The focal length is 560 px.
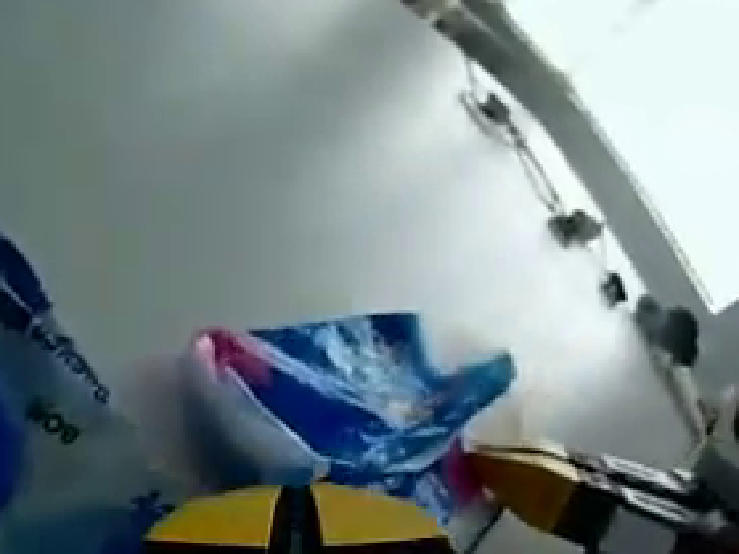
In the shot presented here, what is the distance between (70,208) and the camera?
0.552 ft

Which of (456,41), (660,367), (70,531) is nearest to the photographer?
(70,531)

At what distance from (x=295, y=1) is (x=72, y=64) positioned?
1.138 ft

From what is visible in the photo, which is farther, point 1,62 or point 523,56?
point 523,56

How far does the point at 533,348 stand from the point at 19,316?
15.14 inches

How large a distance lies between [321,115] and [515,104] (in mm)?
1197

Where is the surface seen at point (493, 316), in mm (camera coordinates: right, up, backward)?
(91, -29, -404)

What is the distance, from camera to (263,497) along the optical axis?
10.4 centimetres

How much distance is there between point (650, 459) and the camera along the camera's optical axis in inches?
22.37

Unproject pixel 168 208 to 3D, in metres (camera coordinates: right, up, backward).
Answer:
(-0.078, 0.027, -0.207)

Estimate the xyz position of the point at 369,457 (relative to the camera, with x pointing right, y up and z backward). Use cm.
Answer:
(0.1, -5.3, -16.0)

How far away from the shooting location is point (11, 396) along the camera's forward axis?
11.3 centimetres

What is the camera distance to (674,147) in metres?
1.89

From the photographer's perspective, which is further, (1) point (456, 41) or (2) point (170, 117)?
(1) point (456, 41)

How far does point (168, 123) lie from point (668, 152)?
212.2 centimetres

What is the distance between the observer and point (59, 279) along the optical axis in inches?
5.96

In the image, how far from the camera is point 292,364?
6.65 inches

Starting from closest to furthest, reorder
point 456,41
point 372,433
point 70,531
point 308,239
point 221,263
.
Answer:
point 70,531 < point 372,433 < point 221,263 < point 308,239 < point 456,41

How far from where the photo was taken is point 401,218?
373 millimetres

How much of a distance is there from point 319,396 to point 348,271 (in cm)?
12.5

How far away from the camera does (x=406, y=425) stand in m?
0.18

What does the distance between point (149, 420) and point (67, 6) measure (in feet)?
0.69

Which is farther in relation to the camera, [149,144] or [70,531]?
[149,144]
